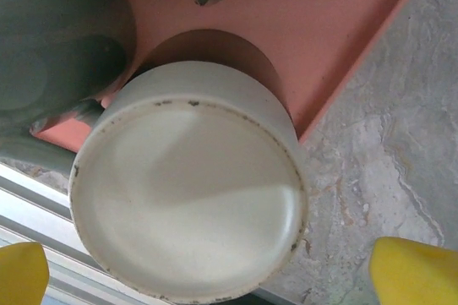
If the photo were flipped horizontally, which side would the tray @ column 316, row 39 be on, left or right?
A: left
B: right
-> A
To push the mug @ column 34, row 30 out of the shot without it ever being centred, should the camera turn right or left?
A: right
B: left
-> A
